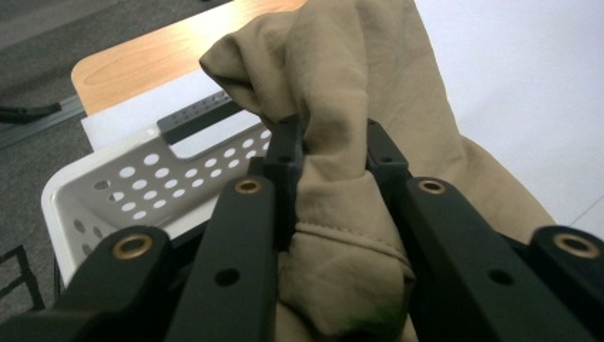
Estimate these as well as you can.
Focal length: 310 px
The point at (133, 291) closer than 3 centimeters to the lens? True or false? False.
The point at (247, 131) is how far from the camera? Reply in plain English. I'd estimate 21.3 centimeters.
Which has the lower depth value, the point at (550, 19) or the point at (83, 16)? Reply in plain English. I'd say the point at (550, 19).
